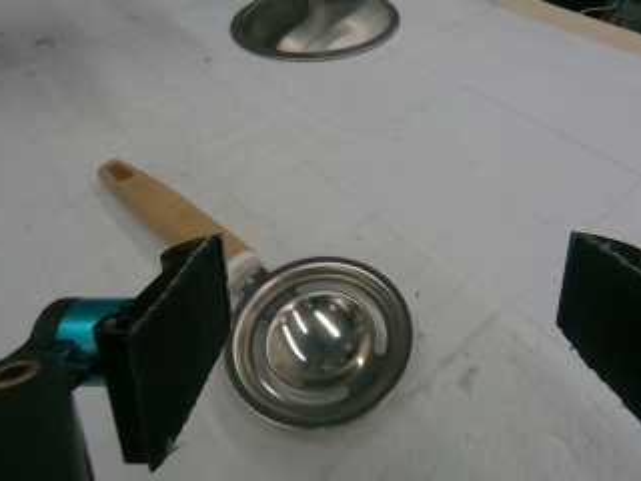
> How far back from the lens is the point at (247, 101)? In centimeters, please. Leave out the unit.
30.7
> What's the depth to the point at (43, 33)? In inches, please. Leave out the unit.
15.9
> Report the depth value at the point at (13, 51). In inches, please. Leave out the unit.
15.1
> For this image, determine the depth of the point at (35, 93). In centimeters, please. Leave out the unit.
33.5
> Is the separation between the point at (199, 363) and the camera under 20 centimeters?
Yes.
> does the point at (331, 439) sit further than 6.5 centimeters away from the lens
Yes.
